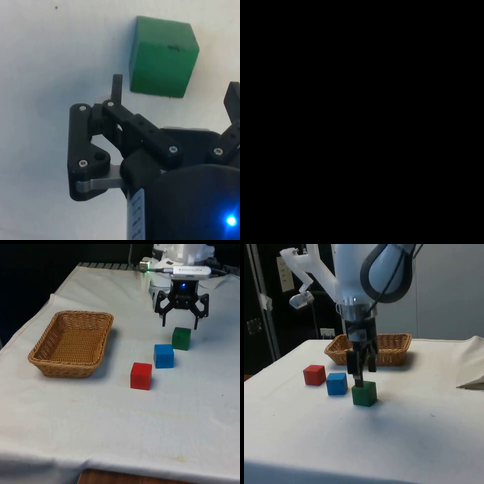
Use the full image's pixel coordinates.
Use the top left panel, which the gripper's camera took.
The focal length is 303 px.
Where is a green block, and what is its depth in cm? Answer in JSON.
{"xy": [162, 55], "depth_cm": 24.8}
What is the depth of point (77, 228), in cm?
51.3
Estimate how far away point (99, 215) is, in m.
0.489
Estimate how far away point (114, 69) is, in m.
0.315
